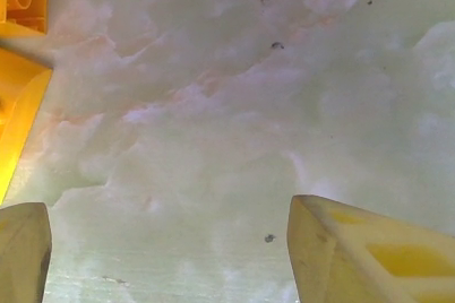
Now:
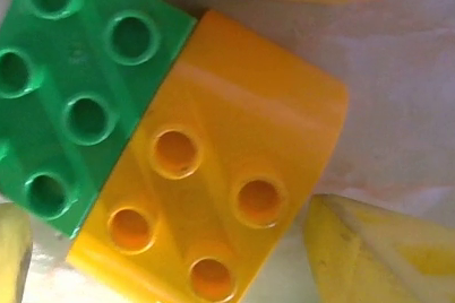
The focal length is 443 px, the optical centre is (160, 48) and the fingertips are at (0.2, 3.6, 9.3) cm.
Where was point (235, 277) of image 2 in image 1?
out of view
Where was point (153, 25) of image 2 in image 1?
out of view
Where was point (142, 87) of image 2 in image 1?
out of view
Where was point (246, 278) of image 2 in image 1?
out of view
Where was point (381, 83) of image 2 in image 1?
[70, 67]
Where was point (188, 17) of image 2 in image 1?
out of view
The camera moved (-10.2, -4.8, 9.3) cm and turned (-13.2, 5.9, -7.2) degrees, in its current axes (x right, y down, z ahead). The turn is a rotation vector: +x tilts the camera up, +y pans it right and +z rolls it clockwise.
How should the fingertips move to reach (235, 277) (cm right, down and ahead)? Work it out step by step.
Match in image 1: out of view, so can't triangulate
Depth by eye ≈ 7.5 cm
Right of the camera = (x − centre x) × depth ÷ focal length = (235 − 160) × 7.5 ÷ 443 = 1.3 cm
Down from the camera = (y − centre y) × depth ÷ focal length = (277 − 48) × 7.5 ÷ 443 = 3.9 cm
From the fingertips = (right, down, depth) − fingertips = (1.3, 3.9, 7.5) − (0.2, 3.6, 9.3) = (1.1, 0.3, -1.8) cm
Between the fingers? yes
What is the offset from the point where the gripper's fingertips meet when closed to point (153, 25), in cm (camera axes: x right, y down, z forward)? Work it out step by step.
Match in image 1: out of view, so can't triangulate
Depth by eye ≈ 7.5 cm
Right of the camera = (x − centre x) × depth ÷ focal length = (153 − 160) × 7.5 ÷ 443 = -0.1 cm
Down from the camera = (y − centre y) × depth ÷ focal length = (25 − 48) × 7.5 ÷ 443 = -0.4 cm
From the fingertips = (right, down, depth) − fingertips = (-0.1, -0.4, 7.5) − (0.2, 3.6, 9.3) = (-0.3, -4.0, -1.8) cm
Between the fingers? no
